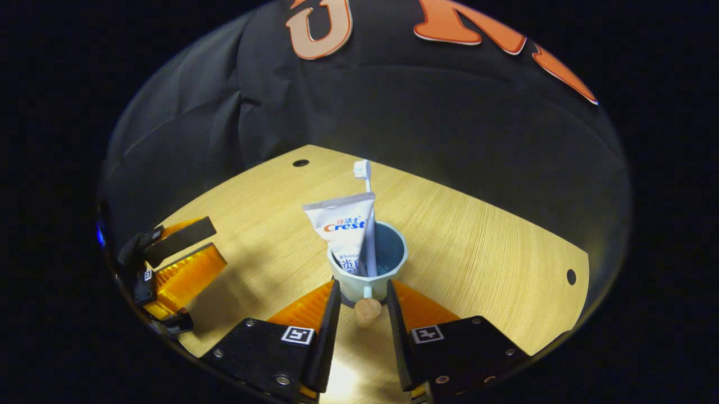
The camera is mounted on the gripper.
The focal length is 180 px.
is the spot at pixel 388,156 behind the wooden desktop at 477,235 depth-wise
(yes/no)
Yes

what depth is the spot at pixel 429,215 at
32.7 cm

Please tell me the depth of the spot at pixel 300,165 as seen from the camera.
52.2 cm

I want to know how far the spot at pixel 282,266 is from the camera.
25.1 cm

Which is nearest the camera out of the spot at pixel 408,334 and the spot at pixel 304,181?
The spot at pixel 408,334

